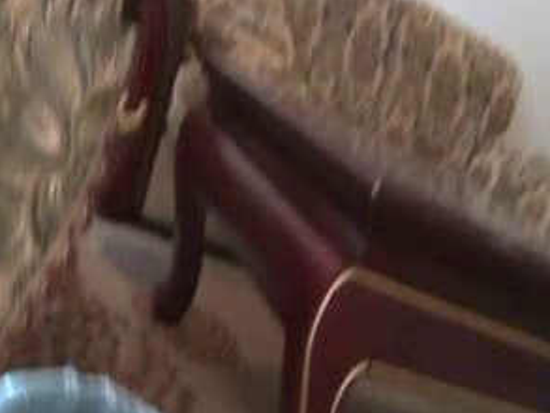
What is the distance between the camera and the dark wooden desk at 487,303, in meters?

0.93

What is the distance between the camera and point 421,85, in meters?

2.84

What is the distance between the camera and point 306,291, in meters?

0.83

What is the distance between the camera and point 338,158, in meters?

0.82

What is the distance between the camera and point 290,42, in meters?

2.42

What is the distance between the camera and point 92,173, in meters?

0.38

